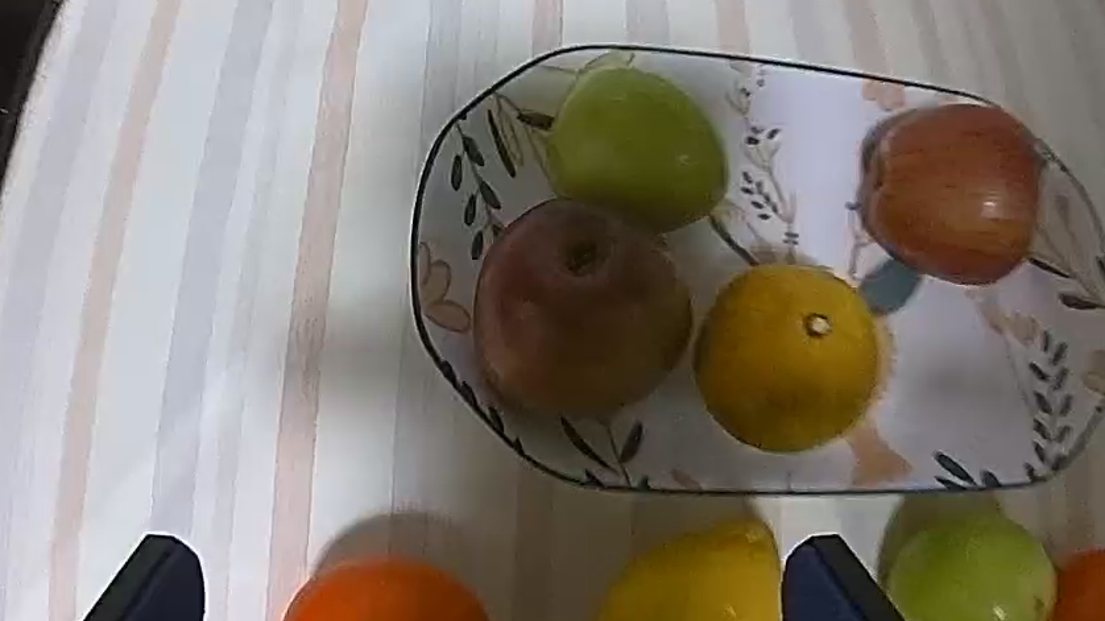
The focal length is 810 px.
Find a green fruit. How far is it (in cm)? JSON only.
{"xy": [632, 144], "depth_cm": 24.0}
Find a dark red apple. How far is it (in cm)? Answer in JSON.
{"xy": [947, 174], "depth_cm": 23.5}
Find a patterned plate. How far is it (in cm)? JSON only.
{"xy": [998, 381], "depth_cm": 26.6}
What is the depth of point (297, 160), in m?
0.299
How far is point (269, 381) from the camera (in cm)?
27.4
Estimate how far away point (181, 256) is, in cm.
28.7
